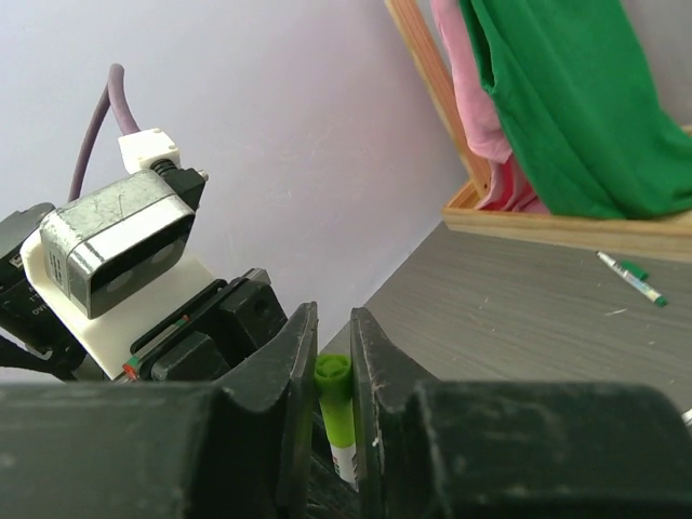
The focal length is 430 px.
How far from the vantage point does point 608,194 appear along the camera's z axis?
0.579 m

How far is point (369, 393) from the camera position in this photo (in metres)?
0.075

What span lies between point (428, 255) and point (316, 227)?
23.5cm

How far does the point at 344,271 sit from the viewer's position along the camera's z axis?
2.936 feet

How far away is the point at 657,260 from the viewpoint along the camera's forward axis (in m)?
0.567

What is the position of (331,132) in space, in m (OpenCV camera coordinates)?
(-0.017, -0.257, 0.826)

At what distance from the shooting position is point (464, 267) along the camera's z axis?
778 millimetres

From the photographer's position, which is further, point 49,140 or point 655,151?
point 49,140

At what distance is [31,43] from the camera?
586 mm

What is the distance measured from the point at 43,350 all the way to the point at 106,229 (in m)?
0.125

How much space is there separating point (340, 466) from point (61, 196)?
665 mm

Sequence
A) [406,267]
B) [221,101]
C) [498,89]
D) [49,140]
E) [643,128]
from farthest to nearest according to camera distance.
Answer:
[406,267] → [221,101] → [49,140] → [643,128] → [498,89]

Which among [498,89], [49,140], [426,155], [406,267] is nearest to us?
[498,89]

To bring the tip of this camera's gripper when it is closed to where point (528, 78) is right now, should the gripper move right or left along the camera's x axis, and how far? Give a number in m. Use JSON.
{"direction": "right", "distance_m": 0.219}

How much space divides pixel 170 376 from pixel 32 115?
0.642 metres

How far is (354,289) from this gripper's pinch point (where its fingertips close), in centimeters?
76.5

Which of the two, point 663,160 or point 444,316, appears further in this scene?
point 444,316

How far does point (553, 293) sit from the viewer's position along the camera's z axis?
2.045 ft

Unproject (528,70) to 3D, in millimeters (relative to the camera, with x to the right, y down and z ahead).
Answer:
(214, -221, 480)

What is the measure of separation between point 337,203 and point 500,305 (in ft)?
1.222

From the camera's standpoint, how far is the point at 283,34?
2.452 ft

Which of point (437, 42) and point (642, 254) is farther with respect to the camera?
point (437, 42)

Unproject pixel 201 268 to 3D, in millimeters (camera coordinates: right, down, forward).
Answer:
(-61, 2, 186)

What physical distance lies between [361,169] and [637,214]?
1.588ft

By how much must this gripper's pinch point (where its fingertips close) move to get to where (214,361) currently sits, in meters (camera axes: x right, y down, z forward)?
(-0.045, 0.019, 0.011)

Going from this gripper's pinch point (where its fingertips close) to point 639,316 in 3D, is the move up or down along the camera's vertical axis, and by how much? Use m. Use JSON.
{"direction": "down", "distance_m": 0.047}

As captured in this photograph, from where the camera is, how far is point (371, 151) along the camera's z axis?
0.875 meters
